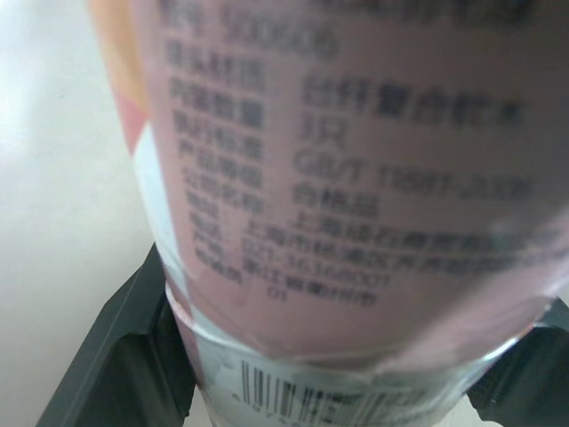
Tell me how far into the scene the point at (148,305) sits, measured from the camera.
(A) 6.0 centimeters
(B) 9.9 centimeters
A
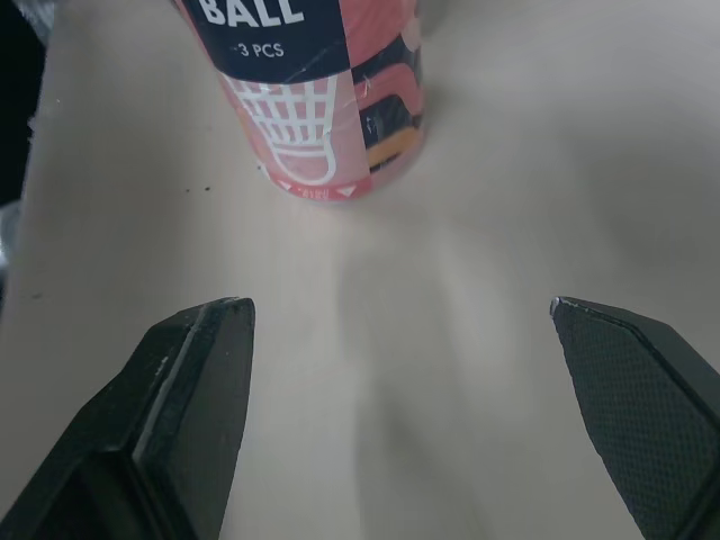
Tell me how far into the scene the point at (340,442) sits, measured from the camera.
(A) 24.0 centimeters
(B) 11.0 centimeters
B
